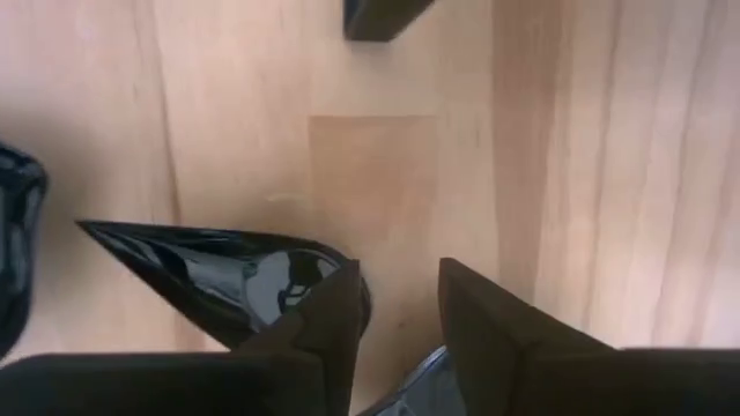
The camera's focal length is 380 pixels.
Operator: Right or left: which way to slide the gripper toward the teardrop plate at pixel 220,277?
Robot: Left
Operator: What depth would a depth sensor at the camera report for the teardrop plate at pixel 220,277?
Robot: 11.9 cm
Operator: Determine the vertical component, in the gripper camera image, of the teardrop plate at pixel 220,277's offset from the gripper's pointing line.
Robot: Down 0.6 cm
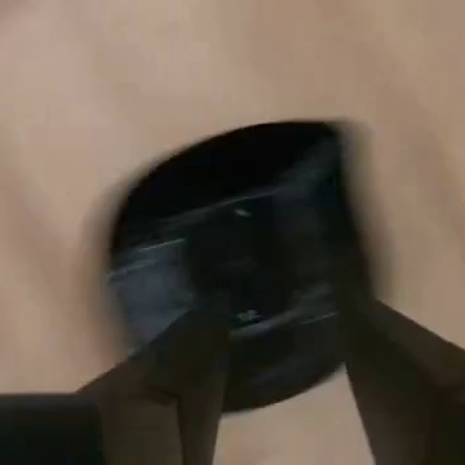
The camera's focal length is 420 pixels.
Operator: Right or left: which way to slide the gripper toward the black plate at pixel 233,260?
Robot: Left
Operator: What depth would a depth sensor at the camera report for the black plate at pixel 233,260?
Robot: 12.8 cm
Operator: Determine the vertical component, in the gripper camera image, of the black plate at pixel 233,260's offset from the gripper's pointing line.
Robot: Up 0.3 cm
